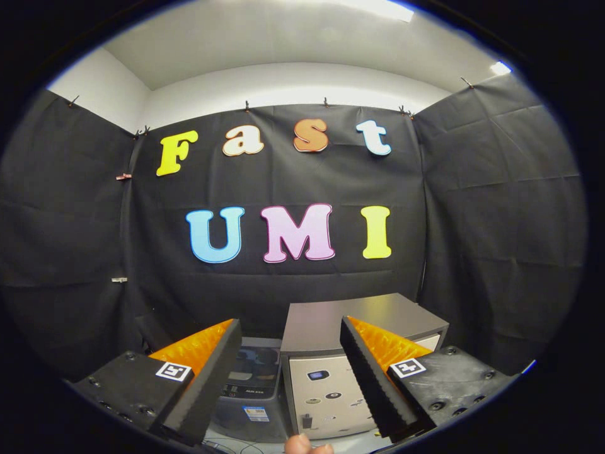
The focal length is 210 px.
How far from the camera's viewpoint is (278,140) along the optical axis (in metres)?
1.07

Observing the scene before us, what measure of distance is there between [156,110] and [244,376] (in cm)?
198.7

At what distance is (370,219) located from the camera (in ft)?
3.41

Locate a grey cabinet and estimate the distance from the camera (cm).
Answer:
(328, 326), 44.9 cm

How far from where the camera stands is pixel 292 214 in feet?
3.40

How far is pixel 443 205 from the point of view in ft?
3.02

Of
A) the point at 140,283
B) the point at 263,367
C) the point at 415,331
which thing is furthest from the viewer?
the point at 140,283

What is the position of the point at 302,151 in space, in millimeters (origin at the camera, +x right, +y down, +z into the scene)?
(2, -478, 1074)

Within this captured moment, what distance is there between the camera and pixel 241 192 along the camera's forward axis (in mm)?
1033

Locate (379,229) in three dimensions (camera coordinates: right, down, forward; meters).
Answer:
(0.402, 0.011, 1.032)

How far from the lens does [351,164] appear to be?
107.9 centimetres

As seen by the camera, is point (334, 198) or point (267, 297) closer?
point (267, 297)

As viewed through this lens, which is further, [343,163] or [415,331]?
[343,163]

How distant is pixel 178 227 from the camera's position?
3.227 ft

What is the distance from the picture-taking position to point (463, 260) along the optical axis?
0.77 m

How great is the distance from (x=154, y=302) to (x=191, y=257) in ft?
1.49

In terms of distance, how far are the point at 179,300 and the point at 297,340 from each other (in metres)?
0.90

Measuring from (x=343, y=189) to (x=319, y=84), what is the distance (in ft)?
3.19

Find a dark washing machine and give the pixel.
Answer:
(254,391)
